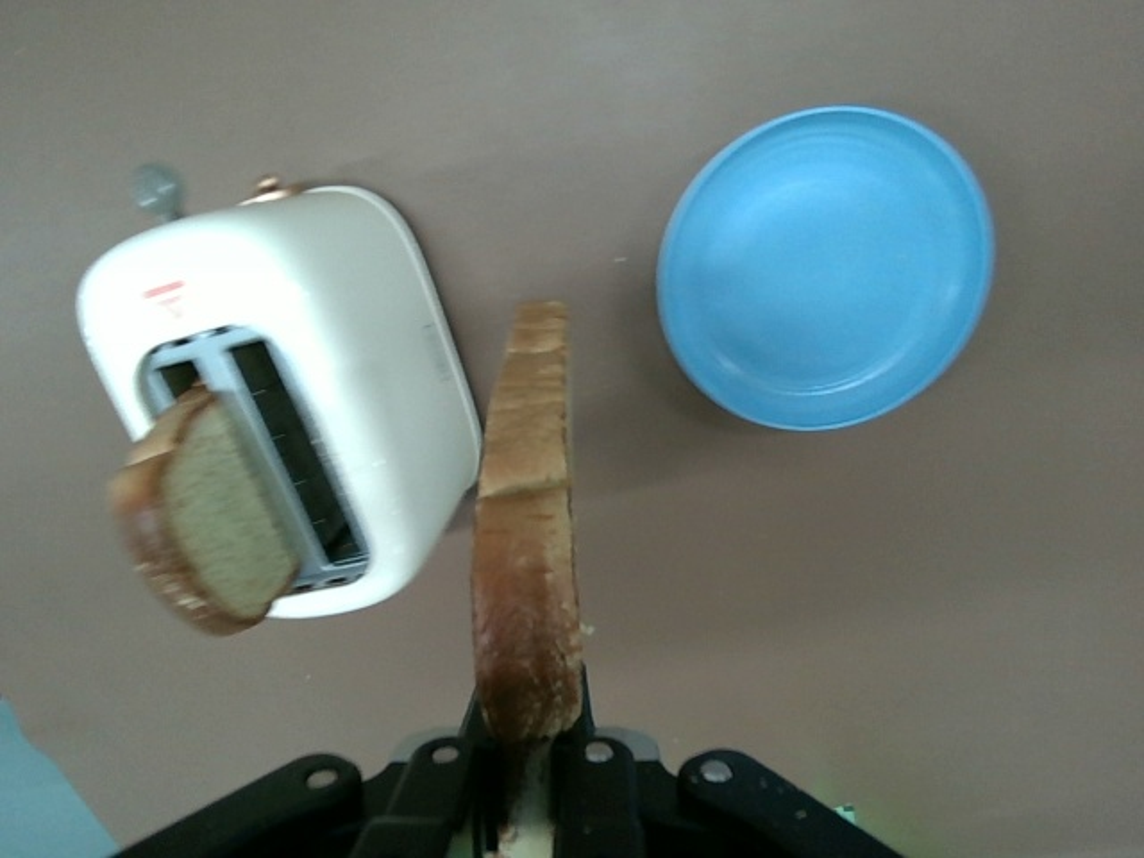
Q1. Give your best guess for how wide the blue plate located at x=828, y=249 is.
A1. 200 mm

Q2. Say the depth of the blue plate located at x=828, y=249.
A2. 436 mm

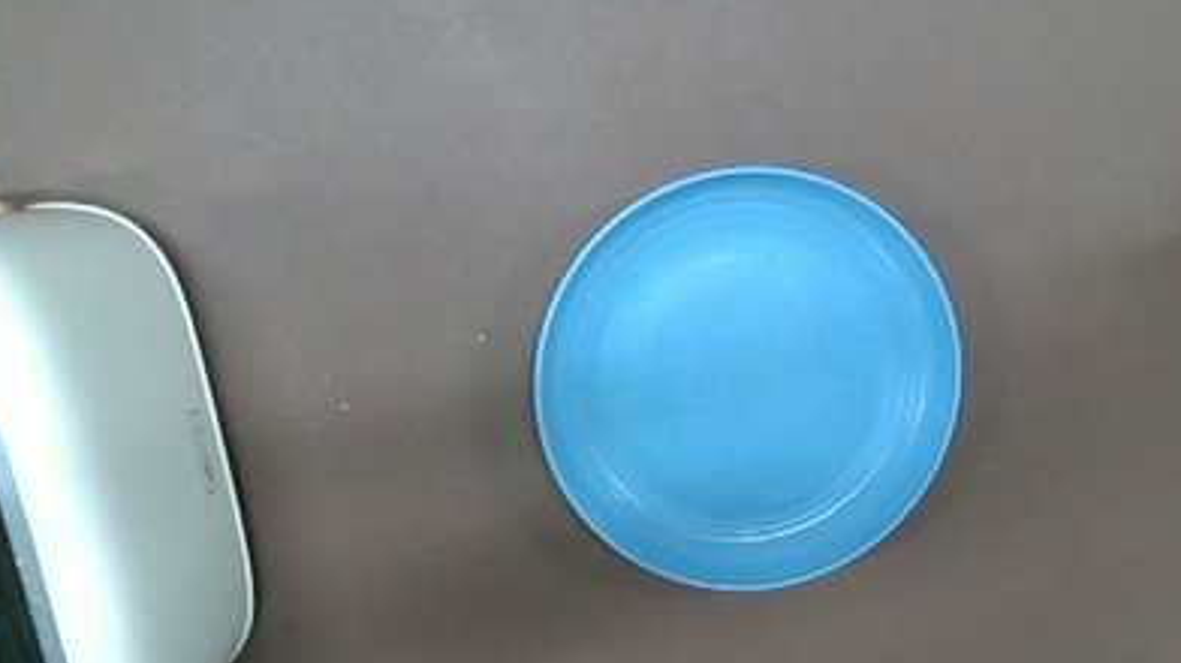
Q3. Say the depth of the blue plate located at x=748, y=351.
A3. 553 mm

